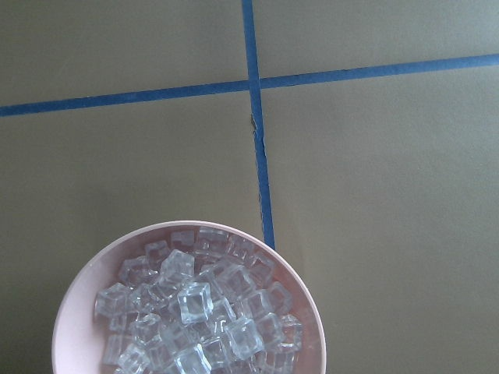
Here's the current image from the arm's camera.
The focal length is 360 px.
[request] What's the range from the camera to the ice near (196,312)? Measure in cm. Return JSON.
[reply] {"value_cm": 27.9}
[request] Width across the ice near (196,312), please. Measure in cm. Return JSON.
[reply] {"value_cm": 2.6}
